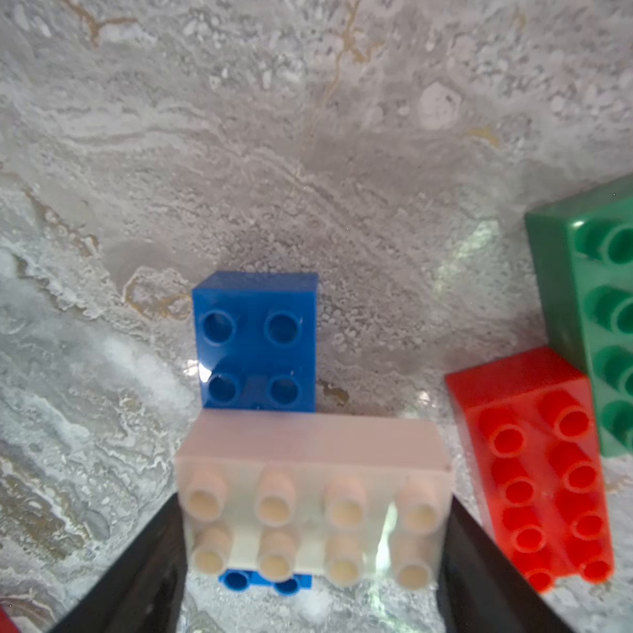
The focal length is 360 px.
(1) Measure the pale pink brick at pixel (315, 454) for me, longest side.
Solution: 6.3 cm
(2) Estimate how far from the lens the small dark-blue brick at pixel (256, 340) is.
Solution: 9.3 cm
